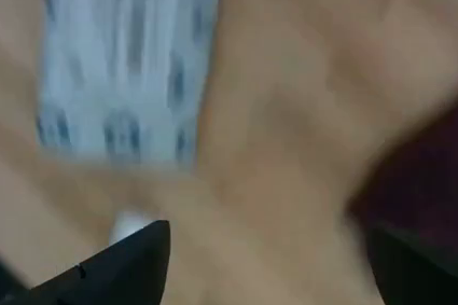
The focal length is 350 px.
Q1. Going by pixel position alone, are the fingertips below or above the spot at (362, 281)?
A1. Above

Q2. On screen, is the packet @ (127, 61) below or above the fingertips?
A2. Above

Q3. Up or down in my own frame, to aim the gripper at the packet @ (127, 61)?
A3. Up

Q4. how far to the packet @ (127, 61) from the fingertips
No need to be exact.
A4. Approx. 18 centimetres

